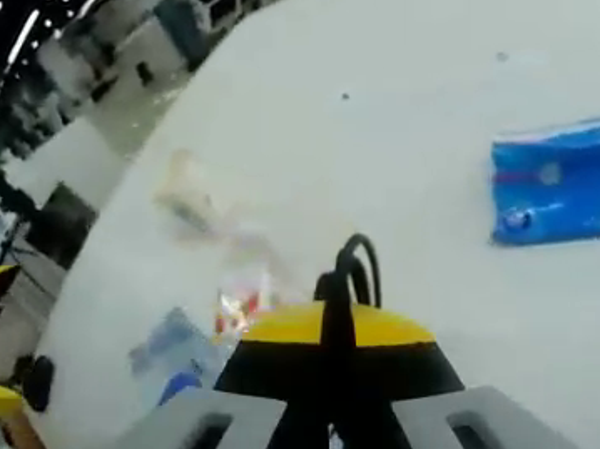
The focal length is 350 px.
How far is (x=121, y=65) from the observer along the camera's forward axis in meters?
4.534

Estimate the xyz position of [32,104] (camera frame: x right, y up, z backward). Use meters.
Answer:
(-4.076, 1.497, -3.973)

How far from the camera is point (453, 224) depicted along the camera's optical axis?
25.1cm

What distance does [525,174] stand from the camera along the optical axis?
0.682 ft

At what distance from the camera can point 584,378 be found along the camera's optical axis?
143 millimetres

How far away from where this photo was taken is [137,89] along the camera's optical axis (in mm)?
4560

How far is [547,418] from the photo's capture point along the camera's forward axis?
0.145 m

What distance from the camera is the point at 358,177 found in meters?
0.331

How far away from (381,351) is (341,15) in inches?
26.26

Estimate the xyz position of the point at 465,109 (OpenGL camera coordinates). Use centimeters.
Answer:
(16.0, 10.7, -30.2)

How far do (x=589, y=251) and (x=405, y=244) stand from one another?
139mm

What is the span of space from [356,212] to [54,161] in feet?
6.664

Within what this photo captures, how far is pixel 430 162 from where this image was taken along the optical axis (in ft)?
0.963

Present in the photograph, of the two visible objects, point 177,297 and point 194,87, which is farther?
point 194,87

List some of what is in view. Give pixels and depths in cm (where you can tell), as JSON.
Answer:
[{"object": "blue packet", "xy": [572, 179], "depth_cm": 19.3}, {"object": "table", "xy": [497, 25], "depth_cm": 34.0}, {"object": "cable", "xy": [356, 254]}]

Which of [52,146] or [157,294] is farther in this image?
[52,146]

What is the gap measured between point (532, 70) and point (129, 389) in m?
0.542

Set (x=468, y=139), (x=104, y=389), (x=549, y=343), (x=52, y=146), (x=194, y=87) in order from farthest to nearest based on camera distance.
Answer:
(x=52, y=146) > (x=194, y=87) > (x=104, y=389) > (x=468, y=139) > (x=549, y=343)
